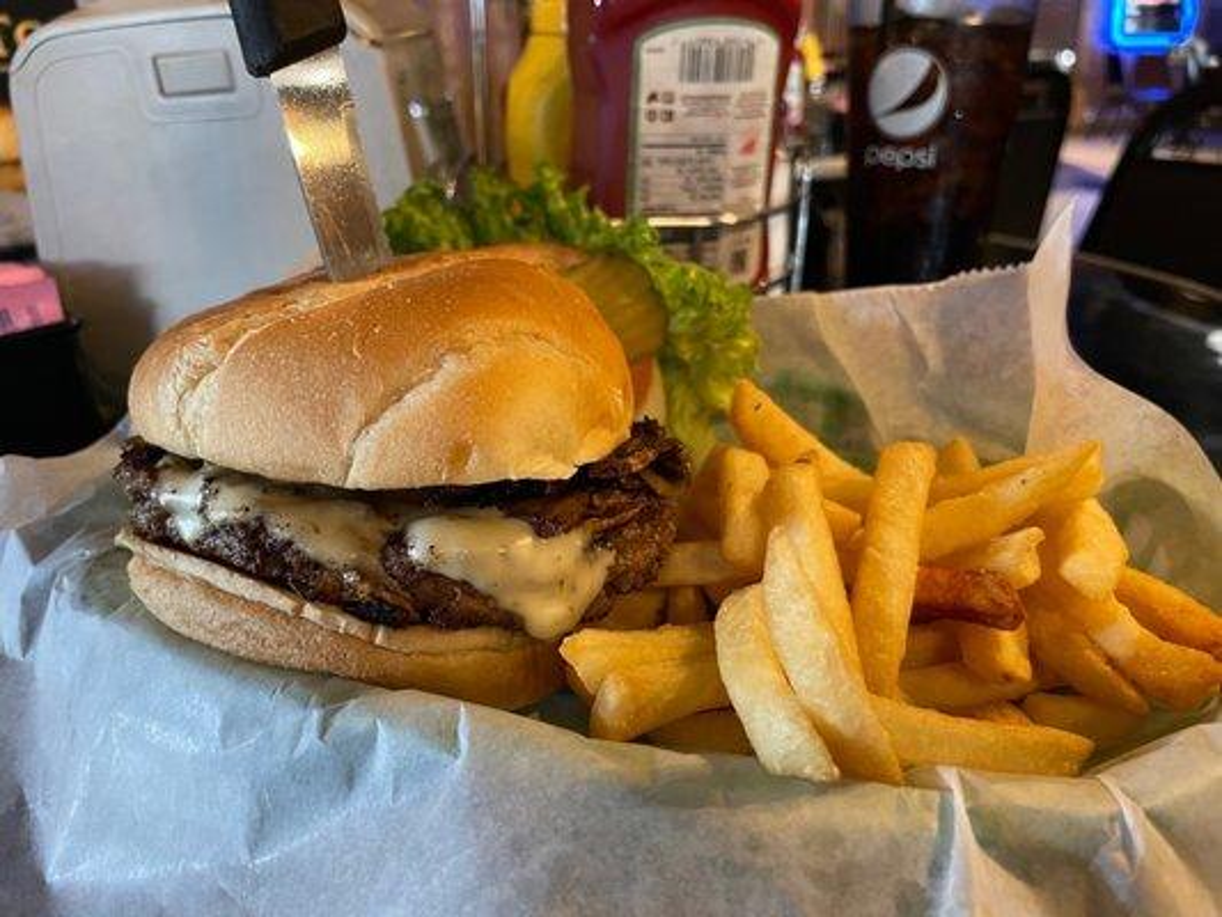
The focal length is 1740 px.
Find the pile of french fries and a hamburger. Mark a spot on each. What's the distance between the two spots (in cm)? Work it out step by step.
Pile of french fries: pixel (893, 615), depth ≈ 35.9 cm
Hamburger: pixel (395, 475), depth ≈ 35.9 cm
Offset in the image plane ≈ 10.6 cm
Depth offset = 35.9 - 35.9 = 0.0 cm
Straight-line distance = √(offset in the image plane² + depth offset²) = √(10.6² + 0.0²) = 10.6 cm
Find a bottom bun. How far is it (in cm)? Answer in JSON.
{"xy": [338, 633], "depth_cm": 36.7}
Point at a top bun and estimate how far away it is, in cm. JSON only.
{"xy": [395, 377], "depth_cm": 36.2}
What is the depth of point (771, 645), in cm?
34.4
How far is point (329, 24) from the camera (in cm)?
39.2
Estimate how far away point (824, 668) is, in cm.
33.2
